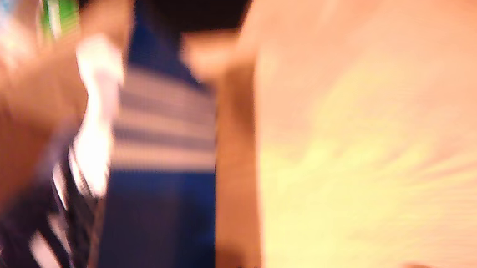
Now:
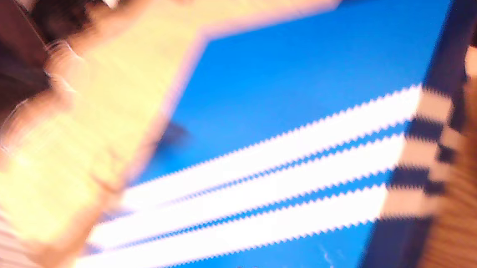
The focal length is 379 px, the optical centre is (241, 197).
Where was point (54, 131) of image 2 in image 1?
out of view
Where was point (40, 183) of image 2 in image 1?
out of view
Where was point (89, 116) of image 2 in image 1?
out of view
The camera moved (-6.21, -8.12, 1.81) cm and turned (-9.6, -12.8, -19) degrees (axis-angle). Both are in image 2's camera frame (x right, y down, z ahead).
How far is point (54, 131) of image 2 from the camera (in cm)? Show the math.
Match in image 1: out of view, so can't triangulate
Estimated depth: about 63.8 cm
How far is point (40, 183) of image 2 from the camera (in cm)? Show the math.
Match in image 1: out of view, so can't triangulate
Estimated depth: about 59.2 cm
